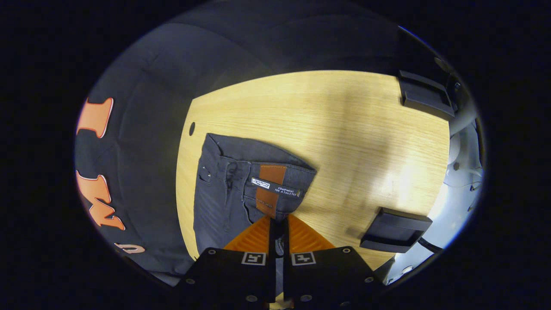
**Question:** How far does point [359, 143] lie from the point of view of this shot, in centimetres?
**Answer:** 12.8 cm

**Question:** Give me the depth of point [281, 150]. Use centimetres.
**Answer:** 18.2 cm

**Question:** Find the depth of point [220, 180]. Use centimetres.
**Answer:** 26.1 cm

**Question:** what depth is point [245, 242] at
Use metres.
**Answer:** 0.082 m

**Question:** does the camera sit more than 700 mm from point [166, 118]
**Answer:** no

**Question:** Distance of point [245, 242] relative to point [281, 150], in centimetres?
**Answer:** 13.3 cm

